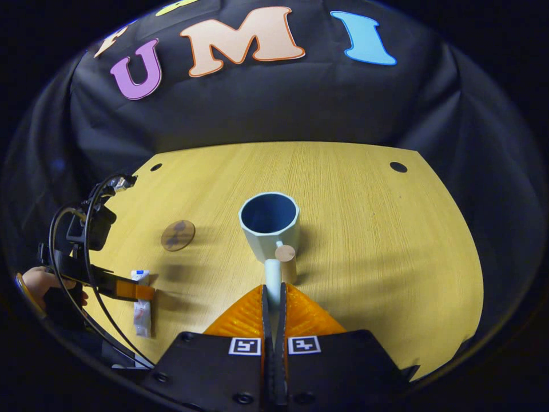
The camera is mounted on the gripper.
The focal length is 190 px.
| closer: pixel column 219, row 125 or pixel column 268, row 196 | Pixel column 268, row 196. |
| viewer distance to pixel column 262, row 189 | 0.40 m. |
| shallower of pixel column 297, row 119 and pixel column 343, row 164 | Pixel column 343, row 164. |
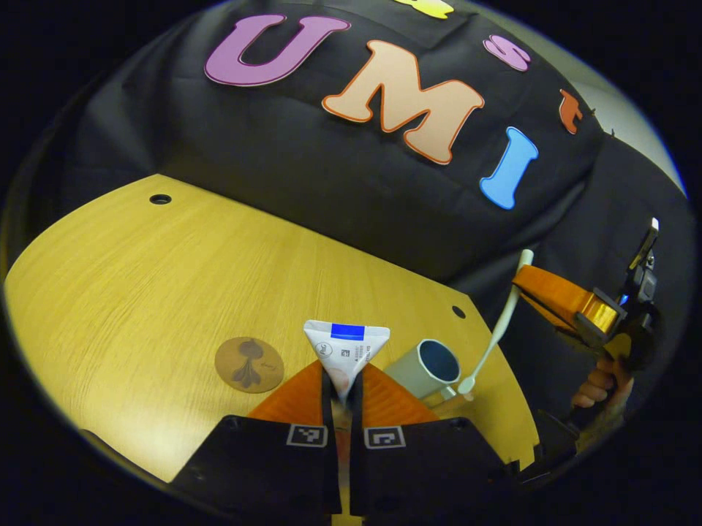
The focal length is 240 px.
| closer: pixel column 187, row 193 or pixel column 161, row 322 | Pixel column 161, row 322. |
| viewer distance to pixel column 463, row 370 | 0.42 m. |
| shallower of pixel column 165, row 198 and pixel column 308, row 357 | Pixel column 308, row 357. |
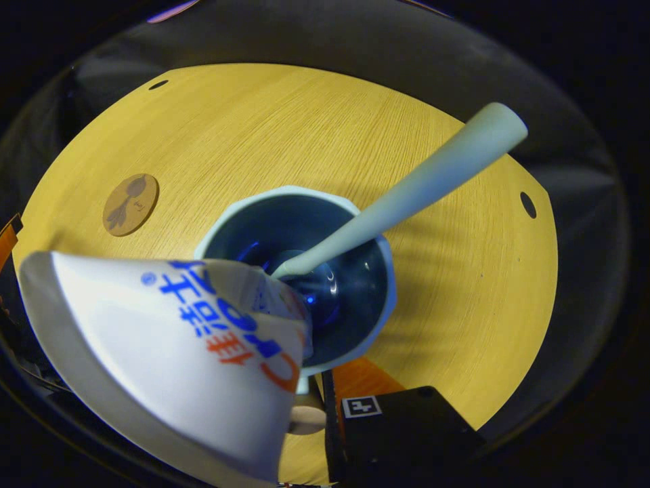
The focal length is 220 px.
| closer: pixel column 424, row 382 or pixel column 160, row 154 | Pixel column 424, row 382. |
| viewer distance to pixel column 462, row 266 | 0.18 m. |
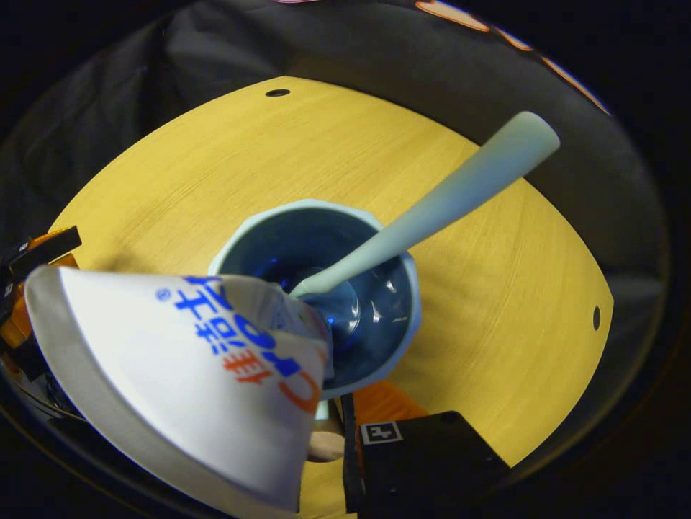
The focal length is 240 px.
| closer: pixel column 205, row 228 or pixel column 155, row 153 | Pixel column 205, row 228. |
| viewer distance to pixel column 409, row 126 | 0.34 m. |
